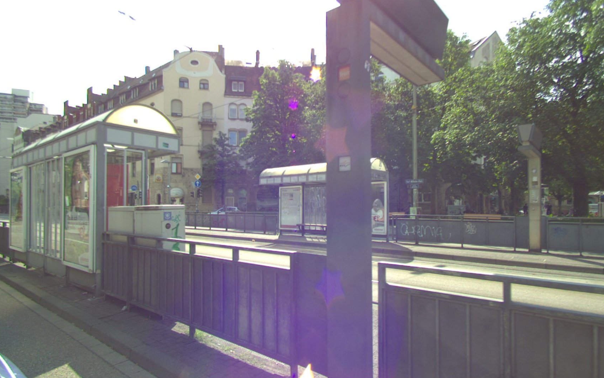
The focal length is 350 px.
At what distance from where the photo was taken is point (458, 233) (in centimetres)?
1114

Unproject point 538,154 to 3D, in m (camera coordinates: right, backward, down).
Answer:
(12.72, -19.45, -1.78)

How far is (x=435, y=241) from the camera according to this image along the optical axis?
37.9 feet

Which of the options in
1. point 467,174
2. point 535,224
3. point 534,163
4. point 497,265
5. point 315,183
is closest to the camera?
point 497,265

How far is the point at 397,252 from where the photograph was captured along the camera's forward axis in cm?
1036

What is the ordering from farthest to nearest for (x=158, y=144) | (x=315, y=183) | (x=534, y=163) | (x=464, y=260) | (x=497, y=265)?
(x=534, y=163) > (x=315, y=183) > (x=464, y=260) > (x=497, y=265) > (x=158, y=144)

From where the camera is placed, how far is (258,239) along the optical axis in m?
14.1

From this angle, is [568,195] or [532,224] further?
[568,195]

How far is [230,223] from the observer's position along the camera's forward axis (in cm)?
1815

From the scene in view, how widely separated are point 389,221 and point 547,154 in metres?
11.2

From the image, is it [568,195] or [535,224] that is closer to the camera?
[535,224]

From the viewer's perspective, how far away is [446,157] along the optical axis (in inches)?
937

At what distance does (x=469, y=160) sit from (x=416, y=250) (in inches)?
693

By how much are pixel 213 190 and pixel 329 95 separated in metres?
42.9

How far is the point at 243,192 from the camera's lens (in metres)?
44.7

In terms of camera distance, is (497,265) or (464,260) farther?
(464,260)

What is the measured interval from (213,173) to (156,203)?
119 ft

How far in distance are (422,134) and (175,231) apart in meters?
24.9

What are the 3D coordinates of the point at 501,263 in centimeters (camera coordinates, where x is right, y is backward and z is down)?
(484, -872, 177)

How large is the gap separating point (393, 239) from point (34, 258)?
1019cm

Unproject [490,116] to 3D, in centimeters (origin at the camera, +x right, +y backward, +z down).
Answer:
(972, -1871, -364)

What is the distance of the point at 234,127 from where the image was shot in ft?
147

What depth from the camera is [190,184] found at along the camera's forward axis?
141 feet
